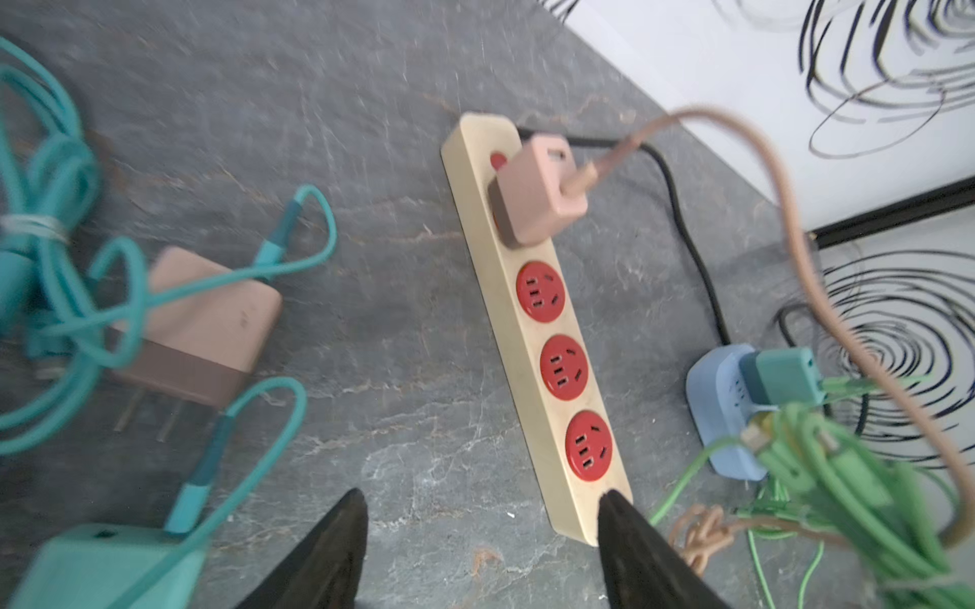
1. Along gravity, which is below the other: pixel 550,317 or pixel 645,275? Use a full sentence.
The one that's lower is pixel 645,275.
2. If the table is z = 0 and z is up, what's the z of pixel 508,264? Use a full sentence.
Pixel 508,264 is 28 millimeters above the table.
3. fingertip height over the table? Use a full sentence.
To bring its tips level with the table, the hand must descend 92 millimeters.
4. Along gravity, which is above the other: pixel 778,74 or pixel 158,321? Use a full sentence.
The one that's higher is pixel 778,74.
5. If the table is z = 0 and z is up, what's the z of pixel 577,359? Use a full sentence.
Relative to the table, the height of pixel 577,359 is 31 millimeters.
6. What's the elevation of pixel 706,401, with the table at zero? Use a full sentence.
Relative to the table, the height of pixel 706,401 is 18 millimeters.
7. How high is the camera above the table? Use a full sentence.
The lens's height over the table is 183 millimeters.
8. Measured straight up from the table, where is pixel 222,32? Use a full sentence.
Measured up from the table, pixel 222,32 is at 0 millimeters.
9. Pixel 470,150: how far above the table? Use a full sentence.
Pixel 470,150 is 28 millimeters above the table.
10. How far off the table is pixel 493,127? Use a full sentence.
Relative to the table, the height of pixel 493,127 is 29 millimeters.
